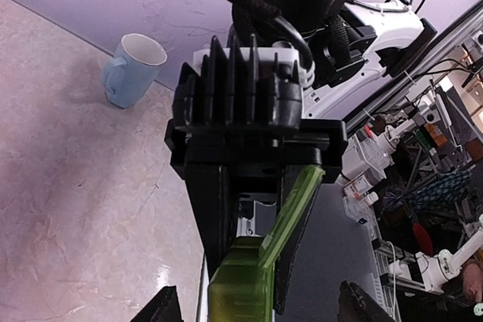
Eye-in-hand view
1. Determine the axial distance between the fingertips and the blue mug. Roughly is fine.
34 centimetres.
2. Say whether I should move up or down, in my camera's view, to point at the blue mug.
Up.
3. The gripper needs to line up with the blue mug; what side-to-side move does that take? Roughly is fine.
Left by 19 centimetres.
